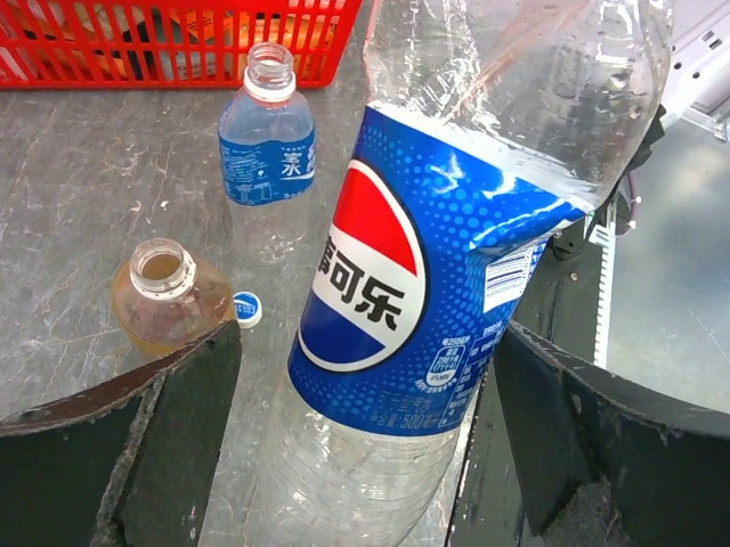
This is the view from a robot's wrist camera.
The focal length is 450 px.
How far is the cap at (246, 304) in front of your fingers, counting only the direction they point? 15.3 centimetres forward.
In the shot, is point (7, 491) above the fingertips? No.
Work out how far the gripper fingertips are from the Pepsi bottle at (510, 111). 8.6 centimetres in a straight line.
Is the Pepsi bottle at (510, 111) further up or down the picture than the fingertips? The Pepsi bottle at (510, 111) is further up in the picture.
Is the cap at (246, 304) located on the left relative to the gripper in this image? yes
